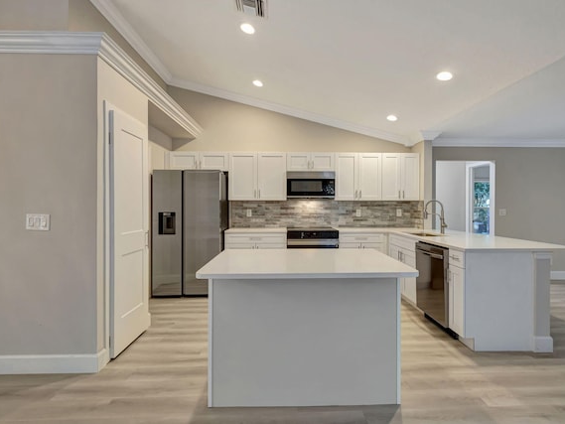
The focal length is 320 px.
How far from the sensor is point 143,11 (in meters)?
3.23

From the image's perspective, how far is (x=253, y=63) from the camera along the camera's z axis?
381cm

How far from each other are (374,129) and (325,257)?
3.48m

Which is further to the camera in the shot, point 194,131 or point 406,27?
point 194,131

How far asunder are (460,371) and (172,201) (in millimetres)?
3757

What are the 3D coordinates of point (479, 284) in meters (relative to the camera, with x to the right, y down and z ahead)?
(1.70, 0.62, 2.72)

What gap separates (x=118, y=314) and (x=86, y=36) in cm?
217

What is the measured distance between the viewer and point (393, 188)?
4.98 m

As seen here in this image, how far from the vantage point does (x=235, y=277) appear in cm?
172

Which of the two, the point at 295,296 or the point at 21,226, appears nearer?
the point at 295,296

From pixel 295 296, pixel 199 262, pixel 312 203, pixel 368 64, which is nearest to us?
pixel 295 296

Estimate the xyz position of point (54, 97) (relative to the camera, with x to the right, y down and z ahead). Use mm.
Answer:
(-1732, -868, 2485)

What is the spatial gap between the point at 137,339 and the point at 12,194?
1614 millimetres

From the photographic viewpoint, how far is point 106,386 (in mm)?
2251

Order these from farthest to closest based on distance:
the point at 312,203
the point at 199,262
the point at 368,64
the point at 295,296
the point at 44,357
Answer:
the point at 312,203 > the point at 199,262 > the point at 368,64 > the point at 44,357 > the point at 295,296

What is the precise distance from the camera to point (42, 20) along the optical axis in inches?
102

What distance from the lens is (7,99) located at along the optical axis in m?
2.47

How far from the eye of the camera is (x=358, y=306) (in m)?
1.97

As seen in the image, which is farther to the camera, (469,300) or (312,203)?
(312,203)

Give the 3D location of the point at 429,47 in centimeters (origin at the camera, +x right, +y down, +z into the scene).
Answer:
(123, -138, 265)

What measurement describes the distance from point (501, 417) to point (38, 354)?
3.19 metres

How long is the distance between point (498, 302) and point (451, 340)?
1.87 feet

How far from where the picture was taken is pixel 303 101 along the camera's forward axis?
4673mm
